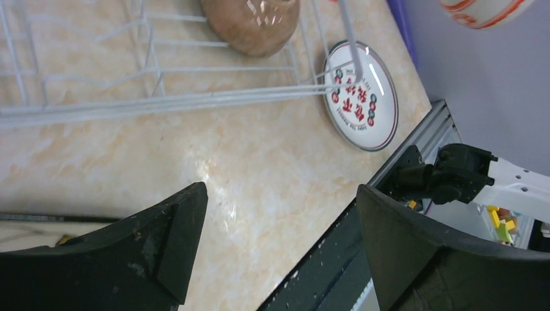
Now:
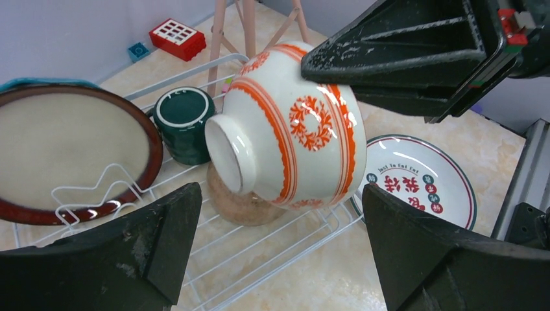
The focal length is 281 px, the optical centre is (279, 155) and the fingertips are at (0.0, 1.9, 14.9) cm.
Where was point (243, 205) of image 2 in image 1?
[250, 19]
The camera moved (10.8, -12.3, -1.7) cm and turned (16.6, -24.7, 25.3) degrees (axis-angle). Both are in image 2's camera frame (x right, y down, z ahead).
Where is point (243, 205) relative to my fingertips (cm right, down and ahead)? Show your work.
Same point in image 1: (250, 19)
Lens distortion: small
Without the rotation = (250, 19) rotated by (-16.6, 24.7, -25.3) degrees = (333, 104)
Shift in y = 104 − 205 = -101 px
Pixels from centre = 104 − 155 = -51 px
Depth = (focal length × move down − pixels from centre × move ahead) / shift = (281 × (-12.3) − (-51) × (-1.7)) / (-101) = (-3456.3 − 86.7) / (-101) = -3543 / (-101) = 35.1 cm
Right of the camera = (x − centre x) × depth / focal length = (243 − 279) × 35.1 / 281 = -4.5 cm
Down from the camera = (y − centre y) × depth / focal length = (205 − 155) × 35.1 / 281 = 6.2 cm
From the fingertips = (right, down, depth) − fingertips = (-4.5, 6.2, 35.1) − (0.0, 1.9, 14.9) = (-4.5, 4.3, 20.2) cm
Between the fingers? no
